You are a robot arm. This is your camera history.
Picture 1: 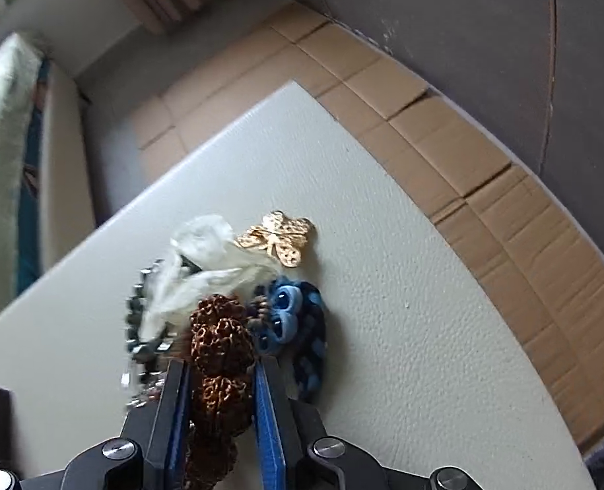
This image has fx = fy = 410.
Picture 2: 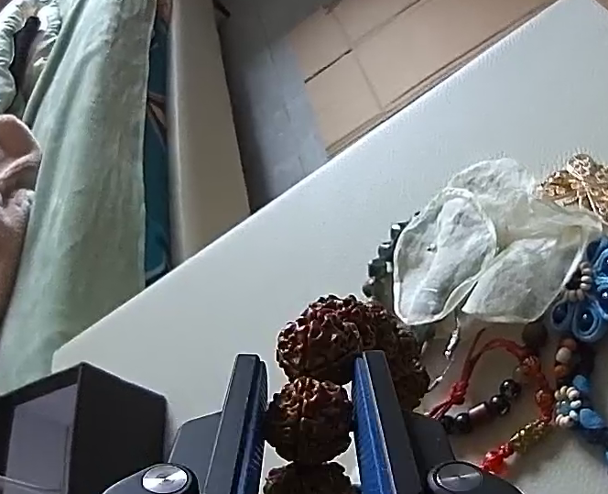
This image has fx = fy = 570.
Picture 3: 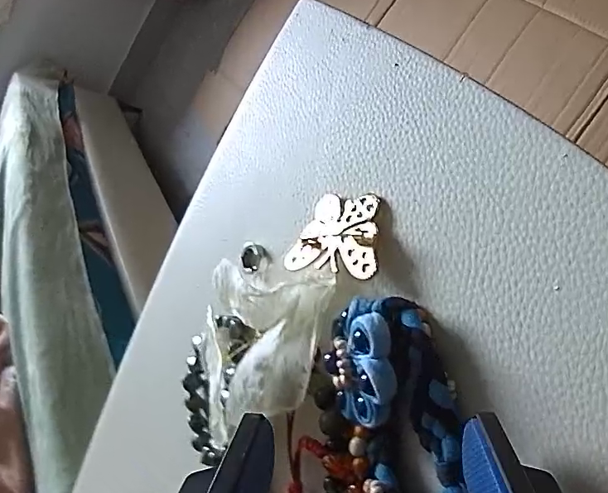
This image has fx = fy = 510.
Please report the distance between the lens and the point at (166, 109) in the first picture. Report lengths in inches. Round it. 45 in
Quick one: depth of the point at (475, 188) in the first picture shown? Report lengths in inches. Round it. 26 in
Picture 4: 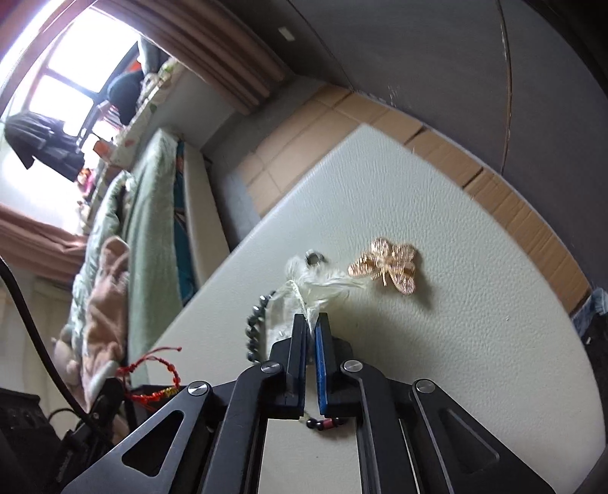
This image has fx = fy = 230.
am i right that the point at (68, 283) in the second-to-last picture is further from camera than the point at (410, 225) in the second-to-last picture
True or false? true
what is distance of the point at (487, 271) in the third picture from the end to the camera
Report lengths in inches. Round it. 8 in
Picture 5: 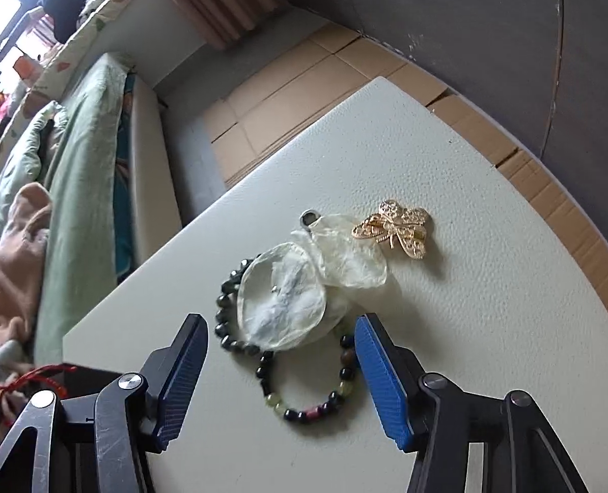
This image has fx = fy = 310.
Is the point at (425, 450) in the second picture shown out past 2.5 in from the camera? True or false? true
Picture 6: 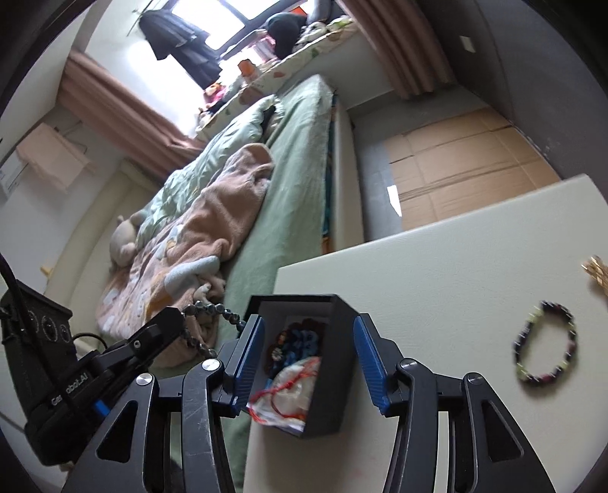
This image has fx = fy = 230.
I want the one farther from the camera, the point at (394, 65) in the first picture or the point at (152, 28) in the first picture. the point at (152, 28) in the first picture
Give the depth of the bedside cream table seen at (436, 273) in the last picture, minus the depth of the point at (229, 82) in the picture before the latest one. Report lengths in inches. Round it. -39 in
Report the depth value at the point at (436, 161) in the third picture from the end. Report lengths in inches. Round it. 22 in
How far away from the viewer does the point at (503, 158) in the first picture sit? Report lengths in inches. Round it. 26 in
